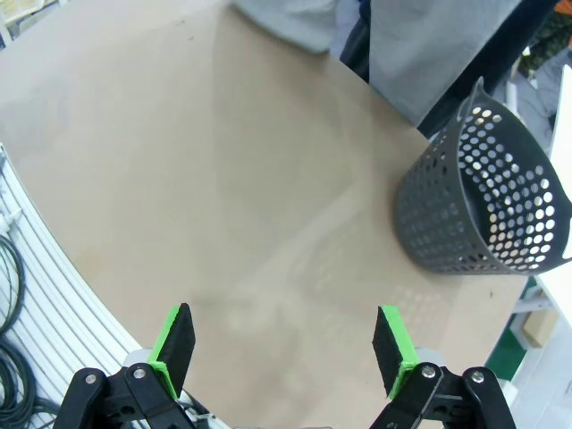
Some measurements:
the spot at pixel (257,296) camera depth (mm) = 436
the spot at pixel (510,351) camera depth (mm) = 1311
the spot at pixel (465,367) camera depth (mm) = 465
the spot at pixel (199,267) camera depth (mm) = 432
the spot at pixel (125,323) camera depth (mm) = 391
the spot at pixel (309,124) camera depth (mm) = 524
